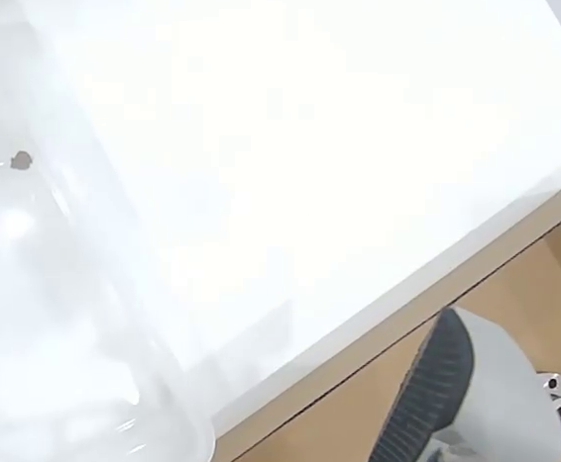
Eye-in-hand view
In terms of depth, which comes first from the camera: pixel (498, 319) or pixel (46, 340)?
Pixel (46, 340).
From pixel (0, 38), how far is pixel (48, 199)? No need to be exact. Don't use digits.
Eleven centimetres.
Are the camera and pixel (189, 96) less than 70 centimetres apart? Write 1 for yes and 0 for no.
1
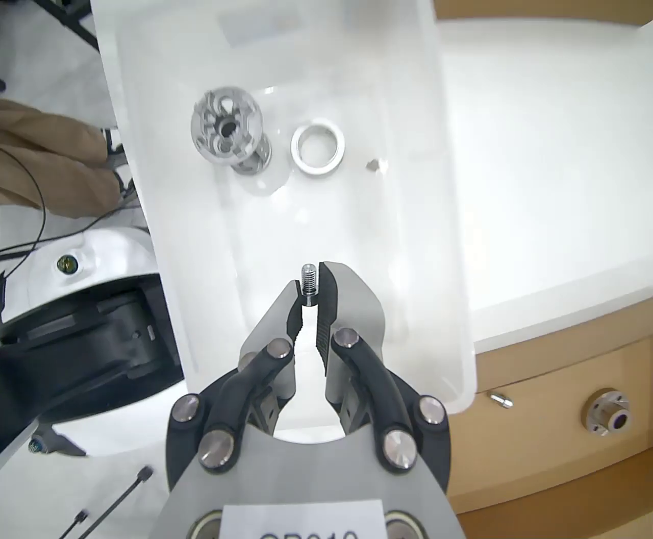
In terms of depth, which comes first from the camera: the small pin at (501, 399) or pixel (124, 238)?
The small pin at (501, 399).
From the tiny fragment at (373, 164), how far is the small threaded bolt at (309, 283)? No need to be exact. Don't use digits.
Sixteen centimetres.
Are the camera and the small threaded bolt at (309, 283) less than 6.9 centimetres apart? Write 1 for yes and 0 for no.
0
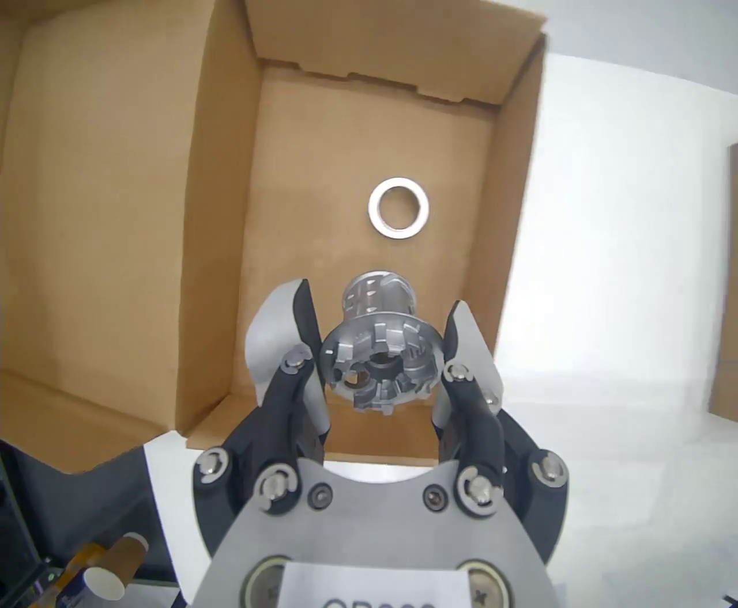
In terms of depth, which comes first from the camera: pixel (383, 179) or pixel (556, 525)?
Pixel (556, 525).
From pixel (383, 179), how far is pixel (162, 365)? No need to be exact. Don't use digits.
Twenty-two centimetres.
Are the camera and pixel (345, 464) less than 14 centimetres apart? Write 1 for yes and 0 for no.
0
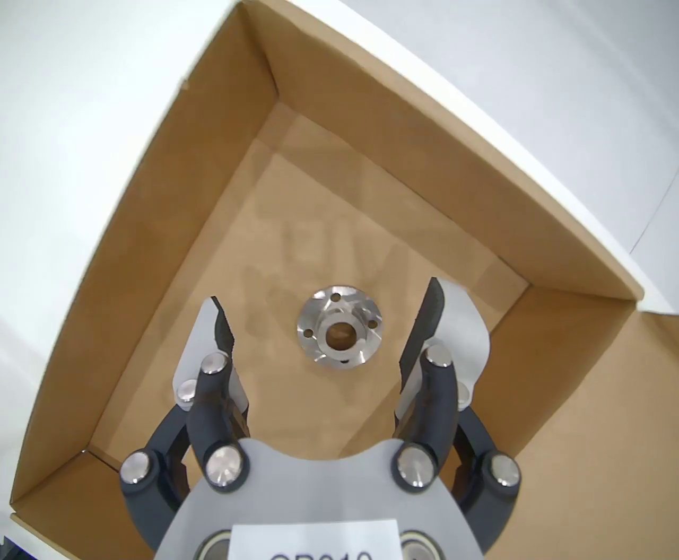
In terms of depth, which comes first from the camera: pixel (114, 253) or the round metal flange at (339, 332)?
Pixel (114, 253).
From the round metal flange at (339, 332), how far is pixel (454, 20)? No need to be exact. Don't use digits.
Twenty-six centimetres.
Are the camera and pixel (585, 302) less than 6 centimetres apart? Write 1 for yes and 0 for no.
0
